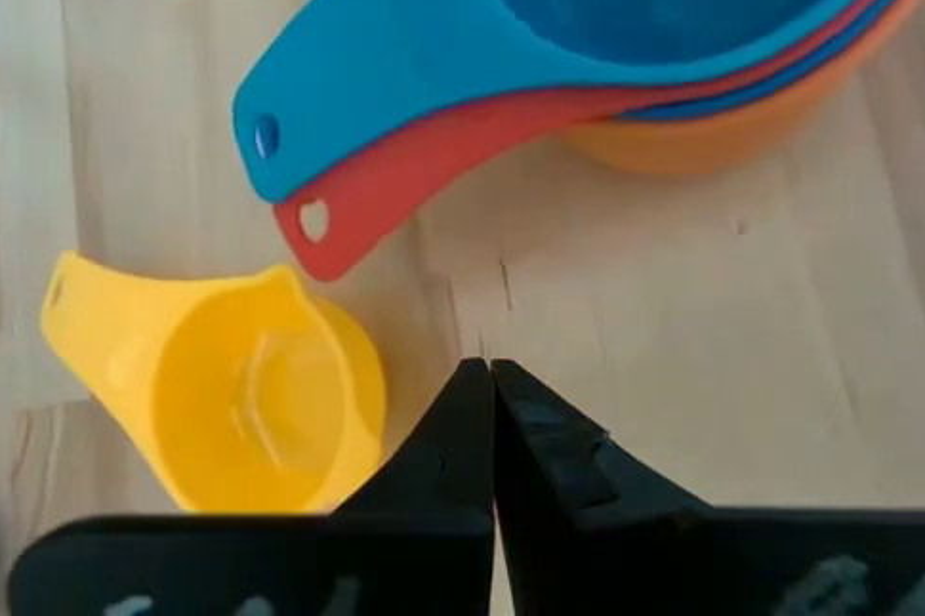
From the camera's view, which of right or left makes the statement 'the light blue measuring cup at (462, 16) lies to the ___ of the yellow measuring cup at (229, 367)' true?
right
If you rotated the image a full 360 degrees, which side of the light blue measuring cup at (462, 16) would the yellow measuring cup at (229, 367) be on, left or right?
left
